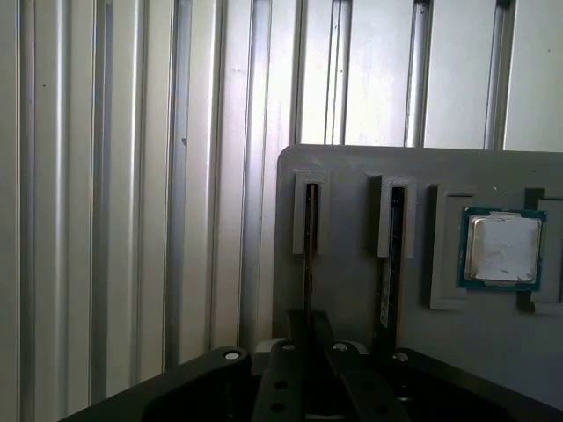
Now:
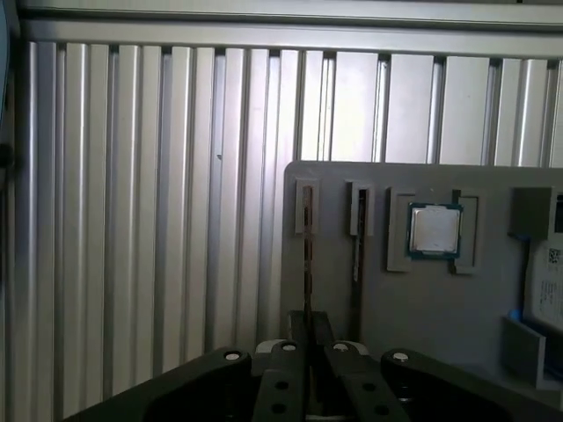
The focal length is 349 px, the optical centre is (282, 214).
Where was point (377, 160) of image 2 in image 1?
[413, 145]
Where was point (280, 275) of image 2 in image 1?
[270, 312]
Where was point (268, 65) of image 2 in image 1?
[253, 10]
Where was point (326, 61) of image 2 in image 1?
[338, 5]
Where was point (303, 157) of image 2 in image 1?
[303, 139]
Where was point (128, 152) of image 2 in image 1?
[53, 133]
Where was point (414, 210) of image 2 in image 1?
[473, 219]
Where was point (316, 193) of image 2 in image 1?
[324, 193]
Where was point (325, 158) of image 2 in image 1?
[336, 141]
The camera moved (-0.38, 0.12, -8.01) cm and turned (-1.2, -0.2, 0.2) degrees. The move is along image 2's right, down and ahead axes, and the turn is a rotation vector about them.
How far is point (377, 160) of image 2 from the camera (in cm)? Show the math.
Same point in image 1: (413, 145)
Lens distortion: small
With the camera's turn undone = (413, 145) rotated by (1.2, 0.2, -0.2) degrees = (415, 137)
Parallax in x = 415 - 377 = 38 px
Pixels from centre = 415 - 282 = 133 px
Depth = (focal length * move right - pixels from centre * move ahead) / parallax = (349 * (-0.38) - 133 * (-8.01)) / 38 = (-132.62 - (-1065.33)) / 38 = 932.71 / 38 = 24.5 cm
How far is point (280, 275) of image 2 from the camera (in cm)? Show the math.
Same point in image 1: (270, 312)
Lens distortion: small
With the camera's turn undone = (270, 312) rotated by (1.2, 0.2, -0.2) degrees = (272, 304)
Parallax in y = 304 - 275 = 29 px
Pixels from centre = 304 - 214 = 90 px
Depth = (focal length * move down - pixels from centre * move ahead) / parallax = (349 * 0.12 - 90 * (-8.01)) / 29 = (41.88 - (-720.9)) / 29 = 762.78 / 29 = 26.3 cm
